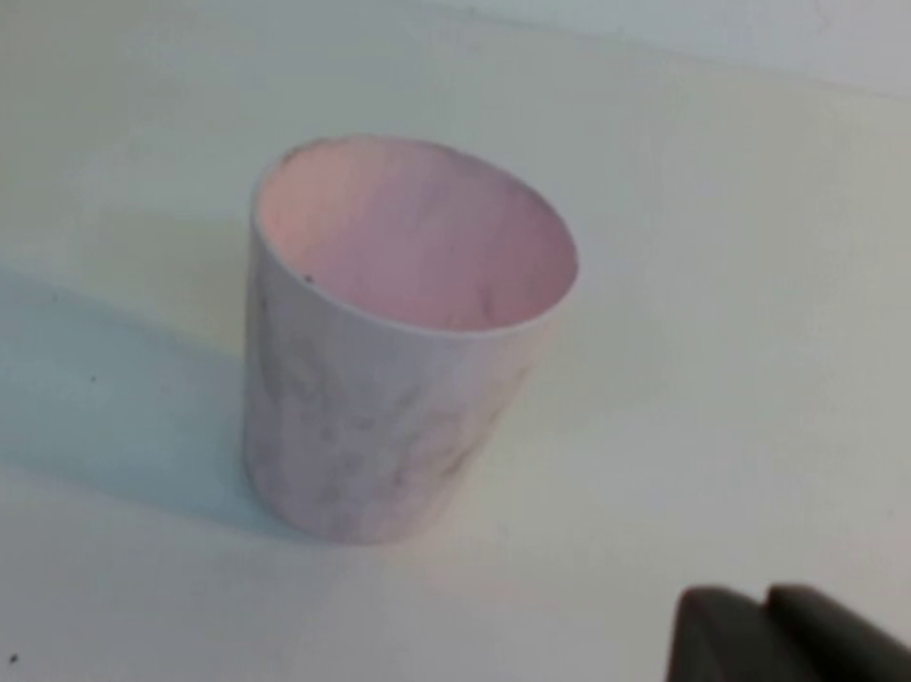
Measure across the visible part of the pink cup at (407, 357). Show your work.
Actual size ≈ 9.6 cm
Edge pixels: (397, 539), (420, 143)
Apparent size = √((420 − 397)² + (539 − 143)²) = 397 px
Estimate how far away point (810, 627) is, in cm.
10.5
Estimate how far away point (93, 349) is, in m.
0.313
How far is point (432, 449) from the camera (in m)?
0.253
